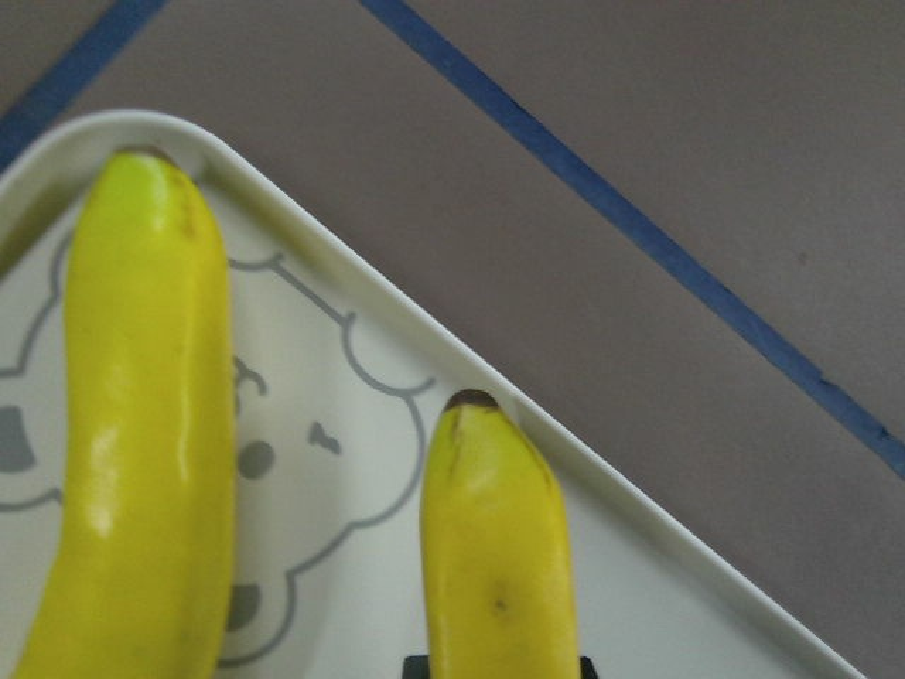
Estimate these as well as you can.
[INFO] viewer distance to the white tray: 18.2 cm
